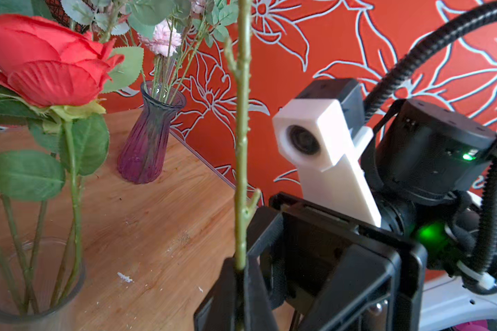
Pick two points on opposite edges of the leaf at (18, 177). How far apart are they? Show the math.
Actual span ≈ 3.3 cm
Endpoints: (18, 150), (18, 199)
Span in pixels = 199 - 150 = 49 px
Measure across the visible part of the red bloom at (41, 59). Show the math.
Actual span ≈ 5.3 cm
Endpoints: (28, 103), (54, 22)
Span in pixels = √((54 - 28)² + (103 - 22)²) = 85 px
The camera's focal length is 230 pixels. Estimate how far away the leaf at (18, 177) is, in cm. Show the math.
Distance = focal length · actual span / span in pixels = 230 · 3.3 / 49 = 15.5 cm
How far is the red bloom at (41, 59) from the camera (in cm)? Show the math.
Distance = focal length · actual span / span in pixels = 230 · 5.3 / 85 = 14.3 cm
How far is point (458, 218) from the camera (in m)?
0.190
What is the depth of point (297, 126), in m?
0.121
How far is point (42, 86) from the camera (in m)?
0.150
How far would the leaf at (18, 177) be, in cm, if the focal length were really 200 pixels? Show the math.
Distance = focal length · actual span / span in pixels = 200 · 3.3 / 49 = 13.5 cm
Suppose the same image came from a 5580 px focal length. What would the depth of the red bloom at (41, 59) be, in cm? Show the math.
Distance = focal length · actual span / span in pixels = 5580 · 5.3 / 85 = 347.9 cm
